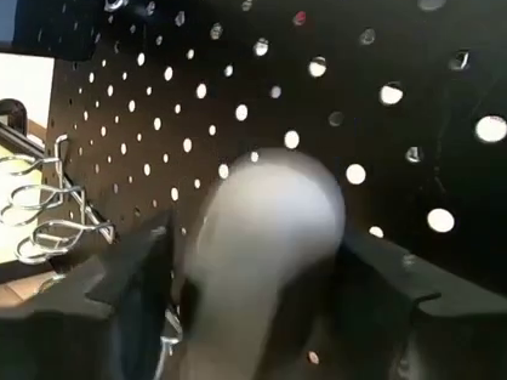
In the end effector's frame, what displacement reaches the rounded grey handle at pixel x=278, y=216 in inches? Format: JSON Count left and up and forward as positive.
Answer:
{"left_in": 0, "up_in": 1, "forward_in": -1}
